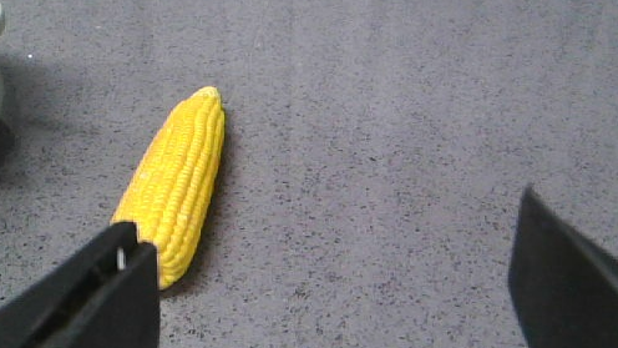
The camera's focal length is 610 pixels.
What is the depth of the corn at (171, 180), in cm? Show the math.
Actual size ≈ 4.9 cm
Edge pixels: (138, 165), (209, 198)
Size in the image = √((209 - 138)² + (198 - 165)²) = 78 px
Distance = focal length × actual size / size in the image = 610 × 4.9 / 78 = 38.3 cm
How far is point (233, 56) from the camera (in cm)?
58.5
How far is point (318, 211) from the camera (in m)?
0.418
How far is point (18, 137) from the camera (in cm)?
46.5
